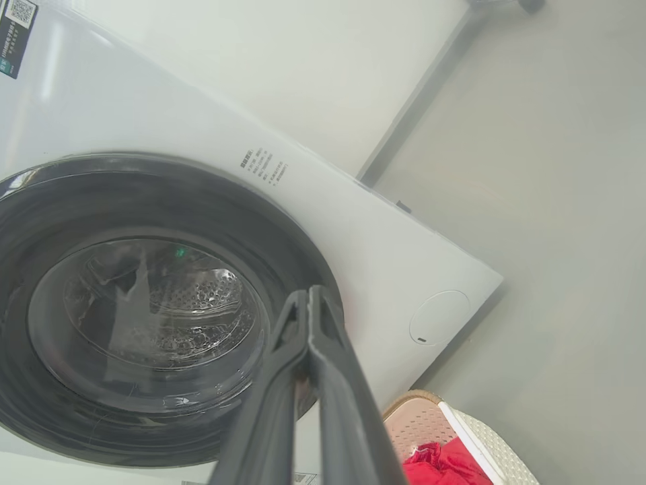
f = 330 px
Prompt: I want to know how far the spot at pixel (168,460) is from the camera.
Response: 44.1 centimeters.

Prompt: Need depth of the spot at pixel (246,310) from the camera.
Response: 45.6 centimeters.

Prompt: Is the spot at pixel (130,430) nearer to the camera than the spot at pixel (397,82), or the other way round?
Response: The spot at pixel (130,430).

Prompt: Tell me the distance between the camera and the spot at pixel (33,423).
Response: 35.6 centimeters.

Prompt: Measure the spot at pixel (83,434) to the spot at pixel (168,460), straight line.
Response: 12.1 centimeters.

